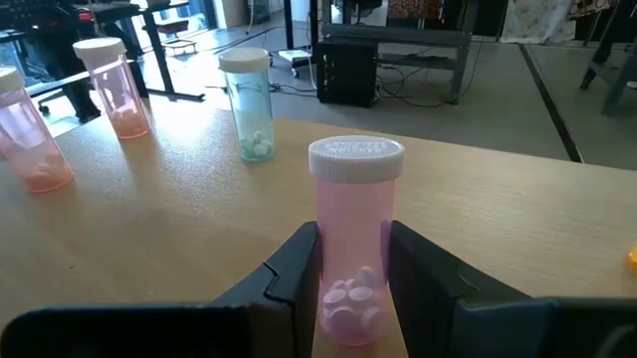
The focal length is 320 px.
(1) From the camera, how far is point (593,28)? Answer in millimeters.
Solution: about 3794 mm
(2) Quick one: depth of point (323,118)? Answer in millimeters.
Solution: about 2560 mm
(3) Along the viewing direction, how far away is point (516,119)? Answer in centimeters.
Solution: about 252.3 cm
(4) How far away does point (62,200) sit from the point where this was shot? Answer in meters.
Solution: about 0.172 m
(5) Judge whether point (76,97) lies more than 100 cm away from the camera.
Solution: yes
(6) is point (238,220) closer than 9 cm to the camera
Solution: no
